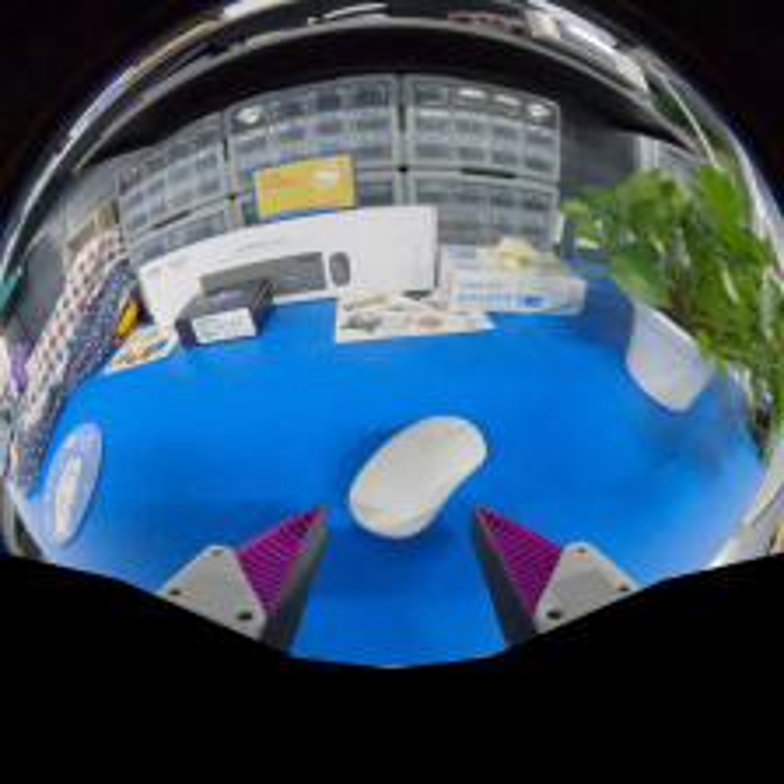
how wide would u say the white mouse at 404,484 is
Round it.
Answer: It's about 6 centimetres across.
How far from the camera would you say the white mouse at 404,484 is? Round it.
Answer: Roughly 20 centimetres from the viewpoint.
